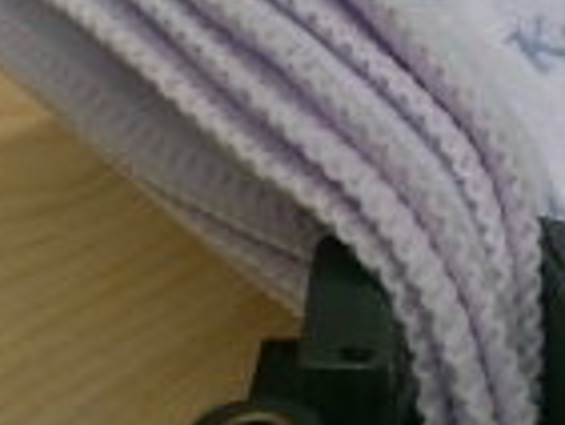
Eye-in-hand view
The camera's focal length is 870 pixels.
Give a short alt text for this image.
Layered lilac fabric edges, close up
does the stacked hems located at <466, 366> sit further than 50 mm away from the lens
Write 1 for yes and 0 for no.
1
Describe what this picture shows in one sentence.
A pale lilac cloth with layered, stitched edges is held by dark gripper parts above a light wood-grain surface.
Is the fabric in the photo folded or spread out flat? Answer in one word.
Folded
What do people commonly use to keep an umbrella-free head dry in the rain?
A hood or rain hat
